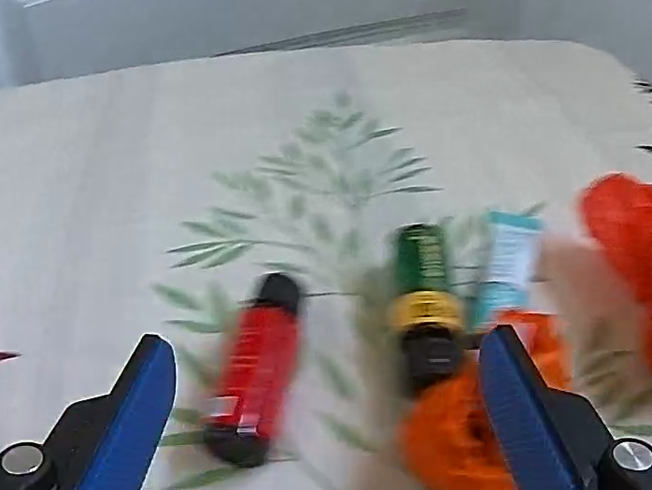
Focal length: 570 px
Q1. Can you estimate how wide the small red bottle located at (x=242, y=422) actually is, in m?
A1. 0.021 metres

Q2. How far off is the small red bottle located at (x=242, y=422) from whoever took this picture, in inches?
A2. 6.1 inches

